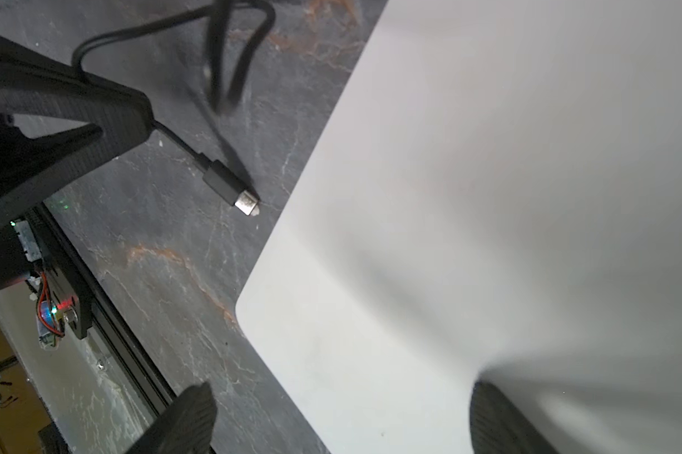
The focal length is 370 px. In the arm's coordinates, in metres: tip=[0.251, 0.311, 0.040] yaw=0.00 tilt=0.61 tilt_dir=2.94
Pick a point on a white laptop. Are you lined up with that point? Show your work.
White laptop: at (628, 89)
Going straight down, the gripper lands at: (387, 350)
Error right in the image ≈ 0.043 m
Error up in the image ≈ 0.074 m
Image right, in the arm's axes = (cos(yaw), sin(yaw)) = (cos(0.00), sin(0.00)) = (1.000, 0.000)
Image up, in the arm's axes = (-sin(yaw), cos(yaw)) = (0.000, 1.000)
Move = error right × image right + error up × image up = 0.043 × (1.000, 0.000) + 0.074 × (0.000, 1.000) = (0.043, 0.074) m
New position = tip + move = (0.251, 0.311) + (0.043, 0.074) = (0.294, 0.385) m
Length of the move = √(0.043² + 0.074²) = 0.086 m
Lined up (within 0.02 m)? 0.086 ≥ 0.02, so no
